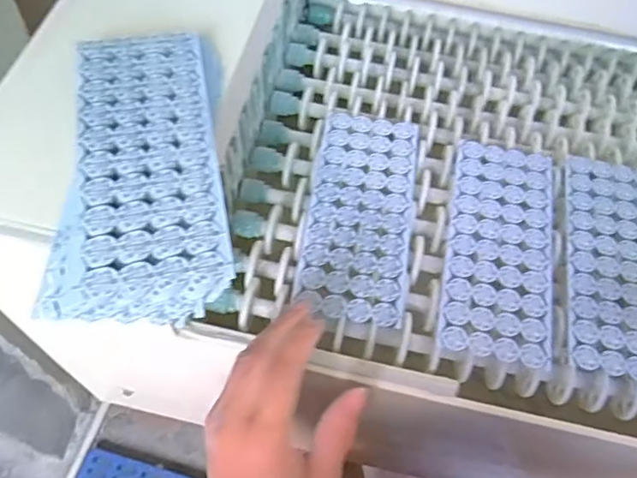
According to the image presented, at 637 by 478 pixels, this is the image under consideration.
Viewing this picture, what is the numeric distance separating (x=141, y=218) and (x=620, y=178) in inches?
16.14

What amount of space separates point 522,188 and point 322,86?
0.21 m

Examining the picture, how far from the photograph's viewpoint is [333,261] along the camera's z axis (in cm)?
43.3

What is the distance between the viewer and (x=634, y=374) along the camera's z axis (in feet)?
1.32

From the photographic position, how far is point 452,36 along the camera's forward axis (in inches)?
23.53

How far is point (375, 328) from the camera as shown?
1.345 ft

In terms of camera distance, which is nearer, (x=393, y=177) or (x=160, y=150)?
(x=160, y=150)

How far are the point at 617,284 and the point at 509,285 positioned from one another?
0.286ft

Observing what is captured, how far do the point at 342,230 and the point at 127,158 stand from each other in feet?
0.58

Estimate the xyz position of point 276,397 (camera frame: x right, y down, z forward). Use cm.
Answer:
(-2.3, 8.6, 30.7)

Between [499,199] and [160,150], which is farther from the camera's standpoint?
[499,199]

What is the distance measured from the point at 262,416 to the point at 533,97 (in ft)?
1.38

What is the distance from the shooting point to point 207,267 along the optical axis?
0.30m

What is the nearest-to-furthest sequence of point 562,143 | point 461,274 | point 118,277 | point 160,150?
point 118,277 → point 160,150 → point 461,274 → point 562,143

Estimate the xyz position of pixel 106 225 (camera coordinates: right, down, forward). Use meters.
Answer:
(-0.119, -0.007, 0.316)

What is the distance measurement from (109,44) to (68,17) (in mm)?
66

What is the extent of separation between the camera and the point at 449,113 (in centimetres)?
53.9

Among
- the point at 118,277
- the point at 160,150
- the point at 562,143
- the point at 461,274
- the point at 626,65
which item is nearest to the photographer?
the point at 118,277

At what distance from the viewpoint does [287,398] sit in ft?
1.01

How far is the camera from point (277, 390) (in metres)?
0.31

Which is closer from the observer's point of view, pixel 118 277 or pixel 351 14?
pixel 118 277

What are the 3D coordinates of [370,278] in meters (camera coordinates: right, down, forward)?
(0.039, 0.030, 0.427)

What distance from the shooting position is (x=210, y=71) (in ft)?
1.31
